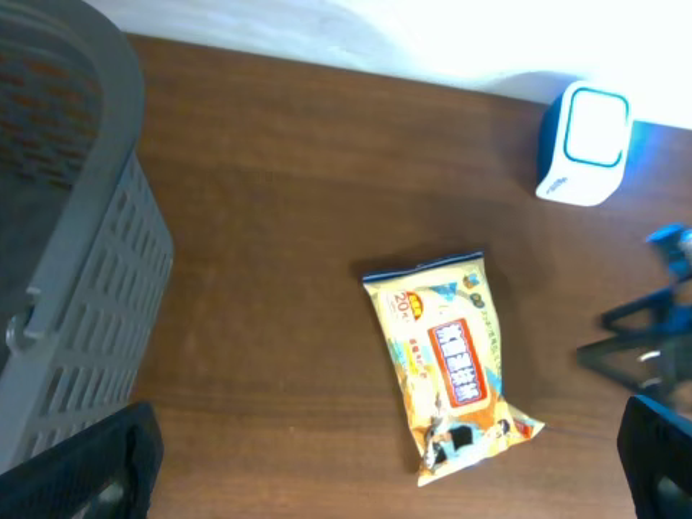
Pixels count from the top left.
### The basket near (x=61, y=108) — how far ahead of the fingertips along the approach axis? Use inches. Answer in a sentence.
Looking down the gripper's axis, the fingertips are behind the basket near (x=61, y=108) by 10.9 in.

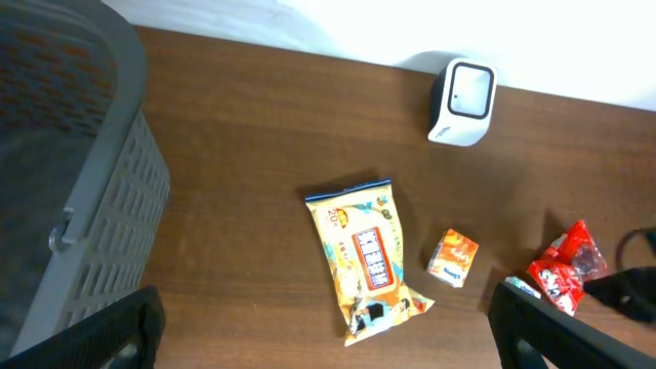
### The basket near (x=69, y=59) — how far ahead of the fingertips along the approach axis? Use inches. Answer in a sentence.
Looking down the gripper's axis, the fingertips are behind the basket near (x=69, y=59) by 10.0 in.

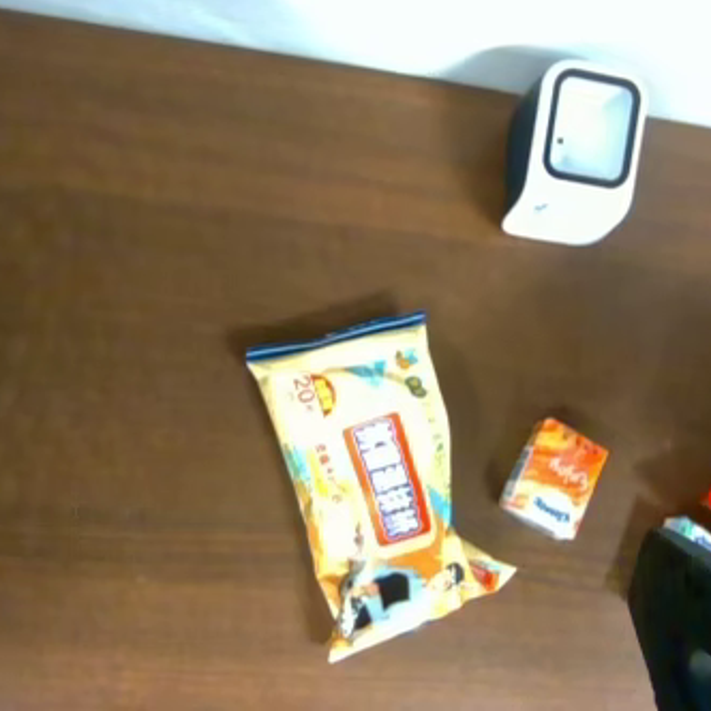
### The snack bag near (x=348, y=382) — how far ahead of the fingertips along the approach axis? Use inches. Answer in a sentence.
Looking down the gripper's axis, the fingertips are behind the snack bag near (x=348, y=382) by 14.2 in.

